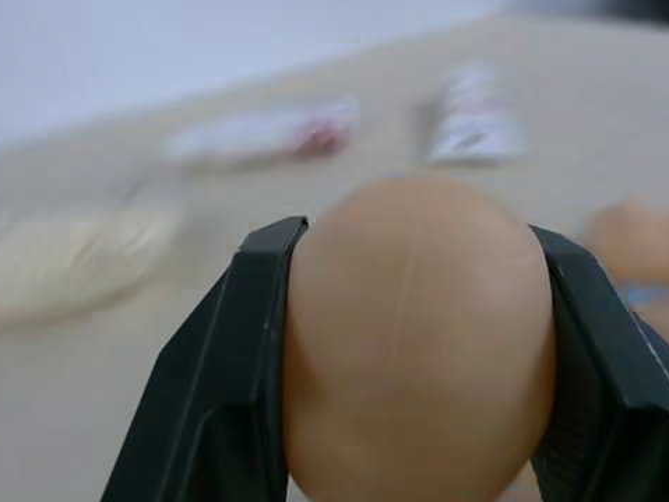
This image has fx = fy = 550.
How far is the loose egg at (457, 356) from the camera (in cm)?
7.0
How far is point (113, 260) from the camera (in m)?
0.284
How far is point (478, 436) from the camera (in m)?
0.064
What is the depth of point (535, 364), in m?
0.068
